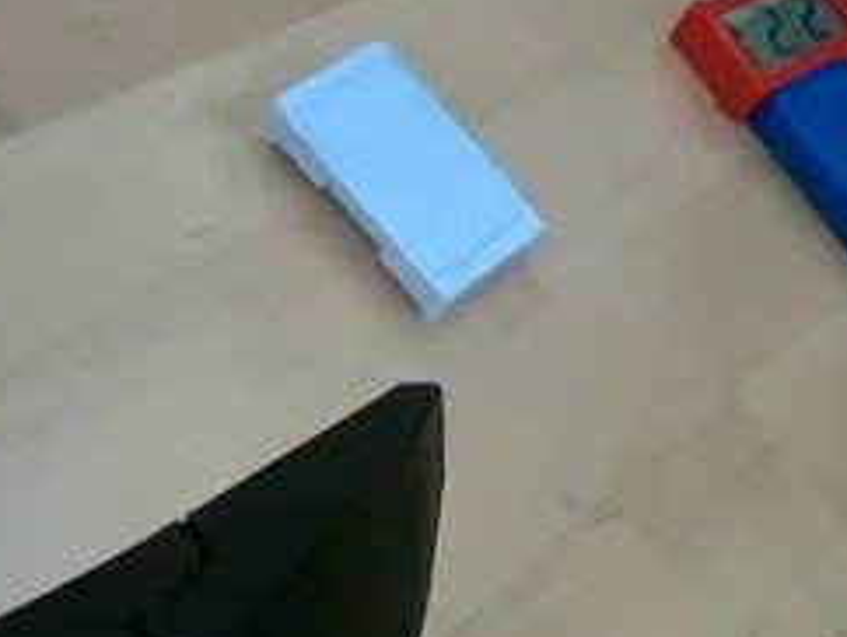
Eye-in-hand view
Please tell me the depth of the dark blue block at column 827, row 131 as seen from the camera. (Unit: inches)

About 12.9 in.

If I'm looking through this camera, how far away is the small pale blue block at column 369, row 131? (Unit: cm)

About 26.7 cm.

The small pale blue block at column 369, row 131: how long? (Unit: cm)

About 6.3 cm.

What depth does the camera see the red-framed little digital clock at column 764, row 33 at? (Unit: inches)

About 13.3 in.

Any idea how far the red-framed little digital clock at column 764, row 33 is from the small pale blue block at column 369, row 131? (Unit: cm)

About 13.2 cm.

